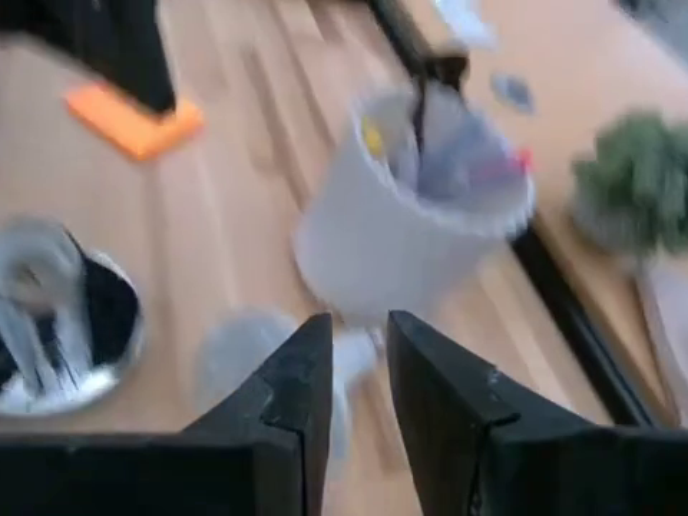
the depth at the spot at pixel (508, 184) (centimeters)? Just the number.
29.4
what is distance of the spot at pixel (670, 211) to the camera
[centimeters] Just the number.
39.3
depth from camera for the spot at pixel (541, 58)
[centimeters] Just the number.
73.7
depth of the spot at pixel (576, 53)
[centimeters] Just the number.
80.4
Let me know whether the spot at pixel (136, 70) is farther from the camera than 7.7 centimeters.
Yes.
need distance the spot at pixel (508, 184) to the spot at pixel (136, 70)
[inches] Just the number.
8.7
